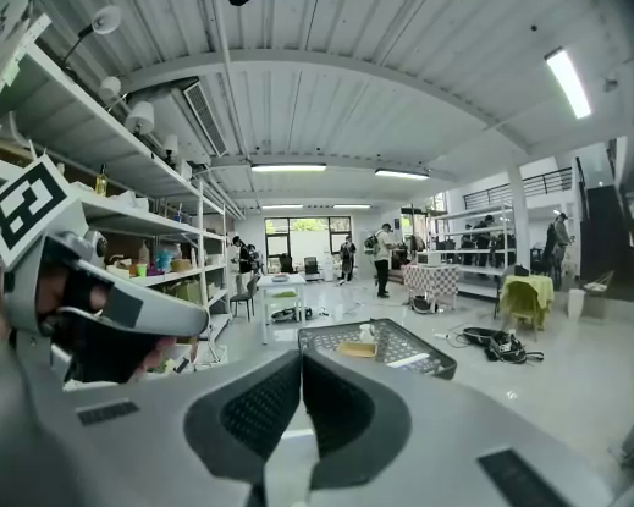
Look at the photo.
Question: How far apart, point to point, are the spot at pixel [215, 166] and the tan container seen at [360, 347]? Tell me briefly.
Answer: Around 3.32m.

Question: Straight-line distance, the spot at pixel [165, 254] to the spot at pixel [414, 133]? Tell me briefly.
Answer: About 3.58m, straight-line.

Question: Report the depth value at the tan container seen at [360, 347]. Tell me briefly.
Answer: Roughly 0.80m.

